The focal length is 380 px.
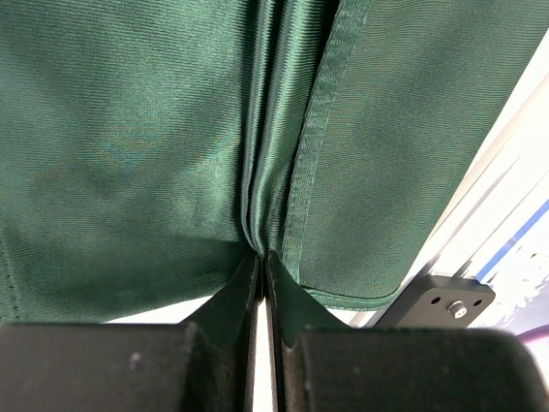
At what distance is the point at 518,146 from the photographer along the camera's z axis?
0.169 metres

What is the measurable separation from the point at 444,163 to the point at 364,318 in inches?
4.54

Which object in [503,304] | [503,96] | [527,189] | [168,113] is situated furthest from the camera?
[503,304]

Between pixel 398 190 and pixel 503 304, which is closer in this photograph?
pixel 398 190

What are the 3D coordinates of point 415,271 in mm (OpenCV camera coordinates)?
(76, 35, 204)

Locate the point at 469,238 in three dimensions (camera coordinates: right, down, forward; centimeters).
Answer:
(10.3, 1.7, 20.1)

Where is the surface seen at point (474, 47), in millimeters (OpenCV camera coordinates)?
(60, -48, 115)

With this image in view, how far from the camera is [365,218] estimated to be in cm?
13.9

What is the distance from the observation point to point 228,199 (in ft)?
0.411

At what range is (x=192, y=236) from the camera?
0.416 feet

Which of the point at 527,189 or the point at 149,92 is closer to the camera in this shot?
the point at 149,92

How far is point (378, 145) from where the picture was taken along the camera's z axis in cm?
12.5

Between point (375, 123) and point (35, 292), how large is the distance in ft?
0.382

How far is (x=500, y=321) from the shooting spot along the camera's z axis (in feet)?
0.901

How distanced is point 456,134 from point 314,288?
7.6 cm

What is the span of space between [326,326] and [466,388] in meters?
0.047

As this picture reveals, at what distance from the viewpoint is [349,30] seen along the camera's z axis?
0.102m

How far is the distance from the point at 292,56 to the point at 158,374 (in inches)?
3.49

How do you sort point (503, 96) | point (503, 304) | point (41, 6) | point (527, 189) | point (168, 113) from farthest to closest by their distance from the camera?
point (503, 304), point (527, 189), point (503, 96), point (168, 113), point (41, 6)

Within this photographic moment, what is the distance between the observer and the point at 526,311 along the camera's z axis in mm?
280

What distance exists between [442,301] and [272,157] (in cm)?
16.5

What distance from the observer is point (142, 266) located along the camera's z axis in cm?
12.4

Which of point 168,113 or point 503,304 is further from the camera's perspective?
point 503,304
